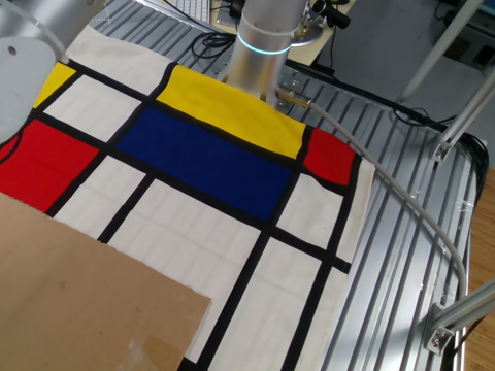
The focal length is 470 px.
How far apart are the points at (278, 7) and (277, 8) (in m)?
0.003
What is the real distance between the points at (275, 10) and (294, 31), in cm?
8.1
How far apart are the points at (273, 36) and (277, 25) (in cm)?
2.8
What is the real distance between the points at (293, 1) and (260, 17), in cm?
7.3
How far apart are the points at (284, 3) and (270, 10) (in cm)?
3.0
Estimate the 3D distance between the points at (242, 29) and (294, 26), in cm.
11.1
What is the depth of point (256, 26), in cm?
98.1
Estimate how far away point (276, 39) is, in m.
0.991
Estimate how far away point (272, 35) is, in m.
0.982
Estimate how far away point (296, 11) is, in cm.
94.7
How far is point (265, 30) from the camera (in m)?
0.977
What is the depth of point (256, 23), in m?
0.977
